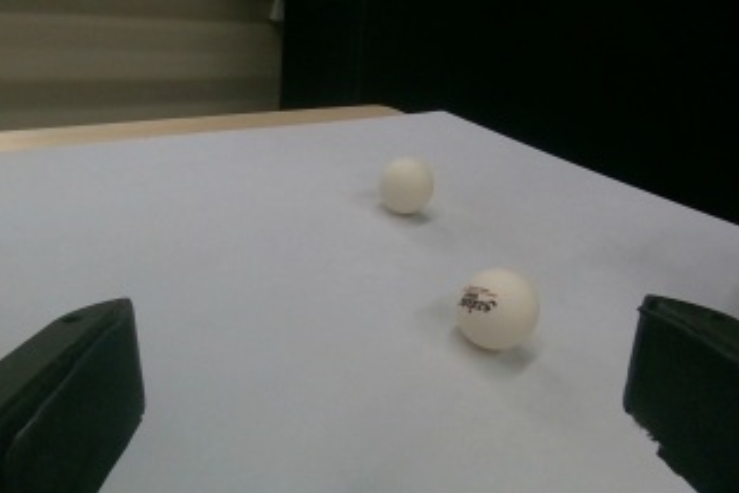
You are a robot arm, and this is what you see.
[request] How much is the width of the white ball at (496, 306)?
a: 37 mm
b: 81 mm
[reply] a: 37 mm
